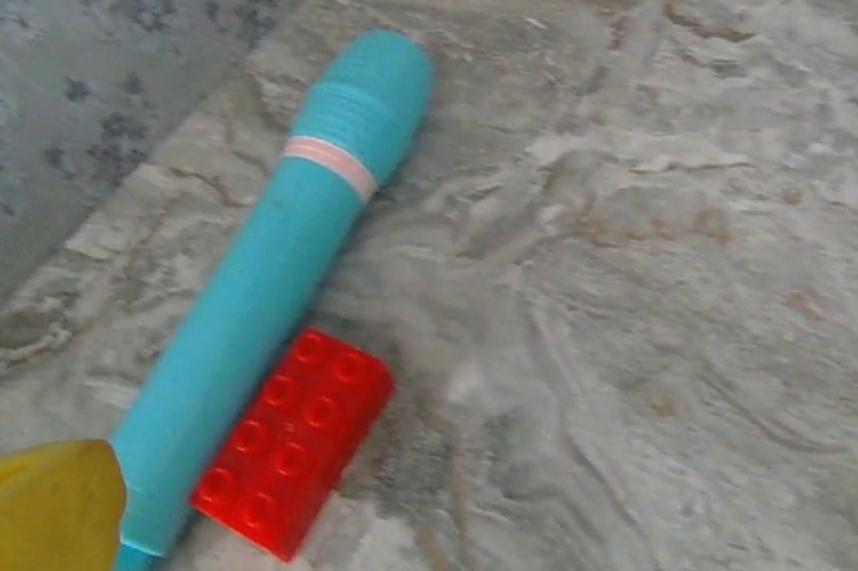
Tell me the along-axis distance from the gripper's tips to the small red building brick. ~101 millimeters.
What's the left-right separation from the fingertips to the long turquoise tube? Left by 70 millimeters.
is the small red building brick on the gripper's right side Nope.
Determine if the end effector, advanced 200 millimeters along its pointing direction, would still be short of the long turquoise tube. Nope.
